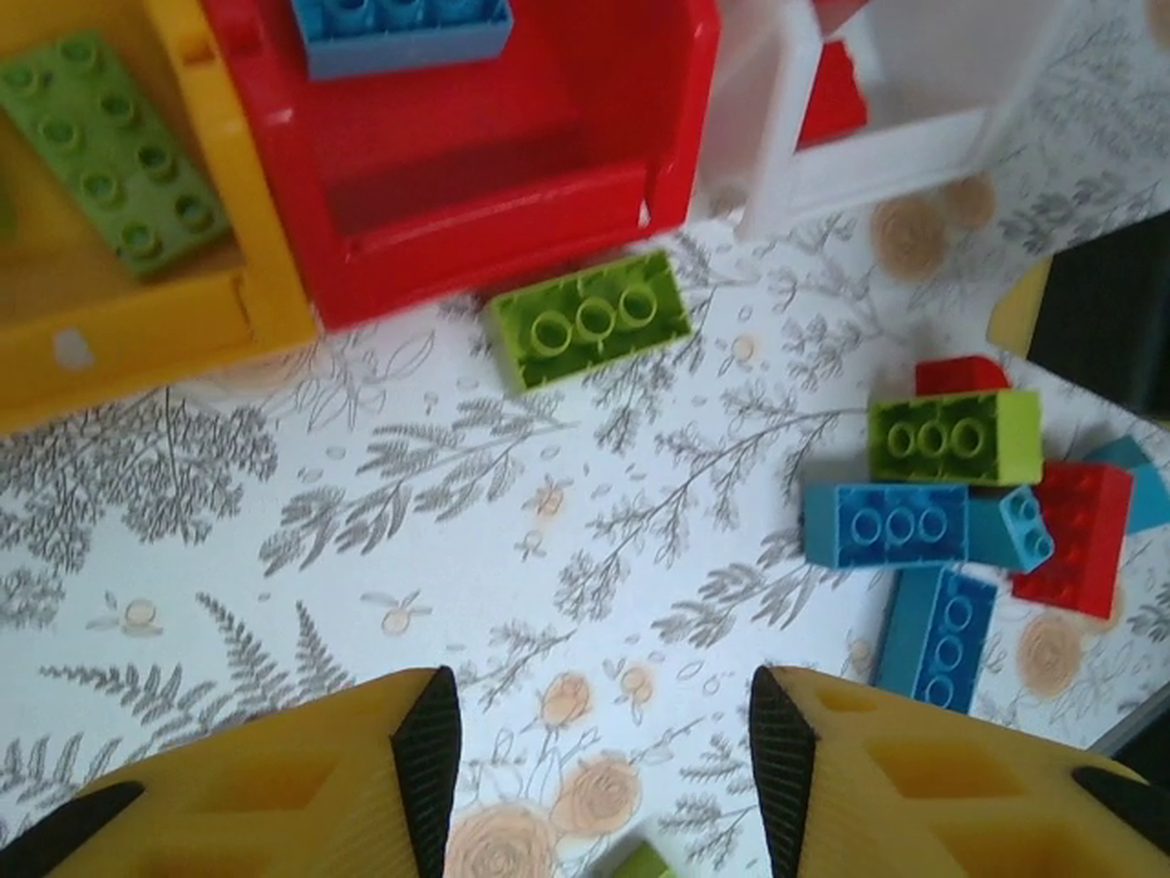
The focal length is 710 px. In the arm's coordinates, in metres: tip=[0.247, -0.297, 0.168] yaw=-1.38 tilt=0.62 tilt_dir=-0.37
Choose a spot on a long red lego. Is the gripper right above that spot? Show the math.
Long red lego: pixel (1083, 498)
Spot straight below the gripper: (440, 572)
Gap right in the picture: about 0.264 m
Gap up in the picture: about 0.019 m
Picture right, in the arm's axes = (cos(yaw), sin(yaw)) = (cos(-1.38), sin(-1.38)) = (0.190, -0.982)
Picture up, in the arm's axes = (-sin(yaw), cos(yaw)) = (0.982, 0.190)
Move = gap right * picture right + gap up * picture up = 0.264 * (0.190, -0.982) + 0.019 * (0.982, 0.190) = (0.069, -0.256) m
Goal = tip + move = (0.247, -0.297) + (0.069, -0.256) = (0.316, -0.553) m
Length of the move = sqrt(0.069^2 + (-0.256)^2) = 0.265 m
Lined up (within 0.02 m)? 0.265 >= 0.02, so no
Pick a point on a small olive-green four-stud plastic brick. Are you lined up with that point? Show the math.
Small olive-green four-stud plastic brick: pixel (562, 328)
Spot straight below the gripper: (440, 572)
Gap right in the picture: about 0.036 m
Gap up in the picture: about 0.080 m
Picture right, in the arm's axes = (cos(yaw), sin(yaw)) = (cos(-1.38), sin(-1.38)) = (0.190, -0.982)
Picture up, in the arm's axes = (-sin(yaw), cos(yaw)) = (0.982, 0.190)
Move = gap right * picture right + gap up * picture up = 0.036 * (0.190, -0.982) + 0.080 * (0.982, 0.190) = (0.085, -0.020) m
Goal = tip + move = (0.247, -0.297) + (0.085, -0.020) = (0.332, -0.317) m
Length of the move = sqrt(0.085^2 + (-0.020)^2) = 0.087 m
Lined up (within 0.02 m)? 0.087 >= 0.02, so no
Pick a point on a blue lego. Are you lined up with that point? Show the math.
Blue lego: pixel (860, 525)
Spot straight below the gripper: (440, 572)
Gap right in the picture: about 0.156 m
Gap up in the picture: about 0.012 m
Picture right, in the arm's axes = (cos(yaw), sin(yaw)) = (cos(-1.38), sin(-1.38)) = (0.190, -0.982)
Picture up, in the arm's axes = (-sin(yaw), cos(yaw)) = (0.982, 0.190)
Move = gap right * picture right + gap up * picture up = 0.156 * (0.190, -0.982) + 0.012 * (0.982, 0.190) = (0.041, -0.151) m
Goal = tip + move = (0.247, -0.297) + (0.041, -0.151) = (0.288, -0.448) m
Length of the move = sqrt(0.041^2 + (-0.151)^2) = 0.156 m
Lined up (within 0.02 m)? 0.156 >= 0.02, so no
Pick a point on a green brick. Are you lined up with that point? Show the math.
Green brick: pixel (70, 96)
Spot straight below the gripper: (440, 572)
Gap right in the picture: about -0.103 m
Gap up in the picture: about 0.138 m
Picture right, in the arm's axes = (cos(yaw), sin(yaw)) = (cos(-1.38), sin(-1.38)) = (0.190, -0.982)
Picture up, in the arm's axes = (-sin(yaw), cos(yaw)) = (0.982, 0.190)
Move = gap right * picture right + gap up * picture up = -0.103 * (0.190, -0.982) + 0.138 * (0.982, 0.190) = (0.116, 0.127) m
Goal = tip + move = (0.247, -0.297) + (0.116, 0.127) = (0.363, -0.170) m
Length of the move = sqrt(0.116^2 + 0.127^2) = 0.172 m
Lined up (within 0.02 m)? 0.172 >= 0.02, so no
